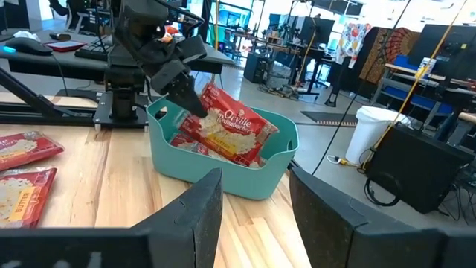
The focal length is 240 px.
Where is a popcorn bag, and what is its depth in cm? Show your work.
Pixel: (233, 131)
Opposite edges: (212, 150), (243, 104)
Apparent size = sqrt((243 - 212)**2 + (150 - 104)**2) = 55 px
Physical size ~ 10.4 cm
Depth = focal length * physical size / apparent size = 240 * 10.4 / 55 = 45.4 cm
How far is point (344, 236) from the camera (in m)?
0.060
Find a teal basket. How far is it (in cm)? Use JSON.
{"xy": [248, 182], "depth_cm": 41.1}
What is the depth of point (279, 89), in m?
4.425
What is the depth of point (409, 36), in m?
4.215
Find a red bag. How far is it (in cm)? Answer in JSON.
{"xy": [27, 147], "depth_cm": 41.2}
